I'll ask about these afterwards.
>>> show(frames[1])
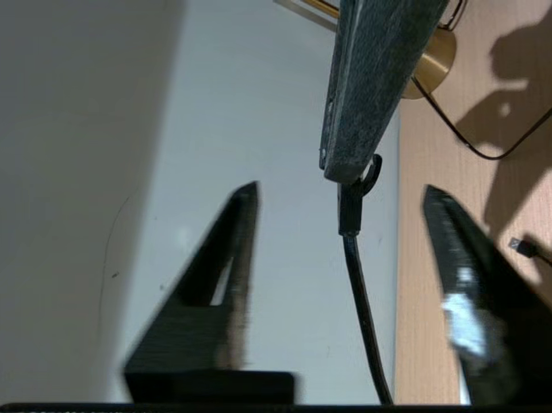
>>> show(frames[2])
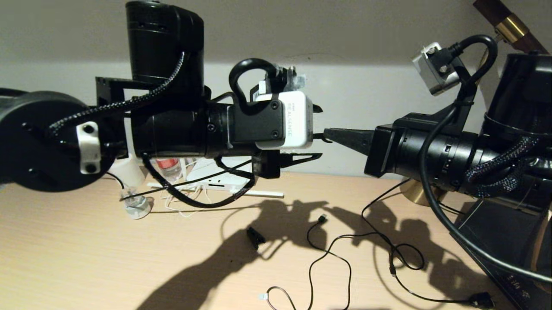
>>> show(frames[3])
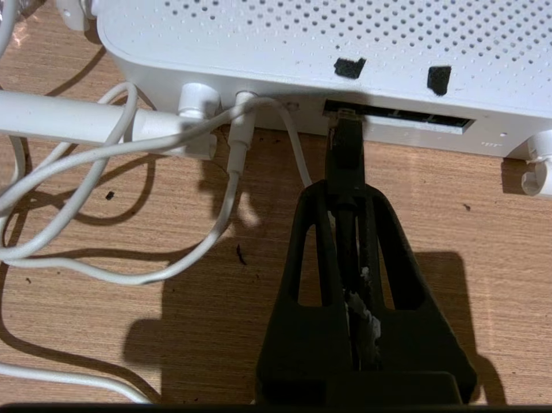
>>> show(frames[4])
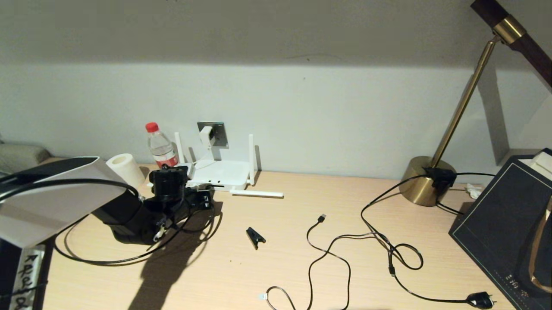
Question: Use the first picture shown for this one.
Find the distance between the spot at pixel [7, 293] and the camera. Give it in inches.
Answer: ~13.2 in.

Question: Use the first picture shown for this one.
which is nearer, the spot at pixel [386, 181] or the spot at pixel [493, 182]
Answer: The spot at pixel [493, 182].

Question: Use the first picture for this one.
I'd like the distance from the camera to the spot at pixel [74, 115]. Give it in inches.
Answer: ~15.3 in.

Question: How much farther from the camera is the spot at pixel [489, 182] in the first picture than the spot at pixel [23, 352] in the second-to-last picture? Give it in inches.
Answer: 12.3 in.

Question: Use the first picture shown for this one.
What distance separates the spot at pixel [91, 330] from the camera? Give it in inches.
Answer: ~14.1 in.

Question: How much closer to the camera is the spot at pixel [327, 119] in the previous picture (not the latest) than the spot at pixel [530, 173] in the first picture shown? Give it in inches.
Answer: 10.1 in.

